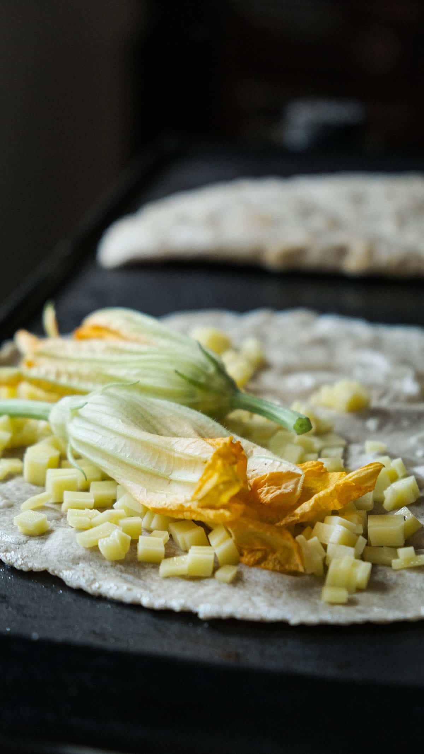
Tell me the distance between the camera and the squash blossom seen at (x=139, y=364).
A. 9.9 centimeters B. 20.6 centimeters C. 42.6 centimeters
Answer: C
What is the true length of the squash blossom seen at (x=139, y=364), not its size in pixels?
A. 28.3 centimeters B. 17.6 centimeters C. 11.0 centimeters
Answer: C
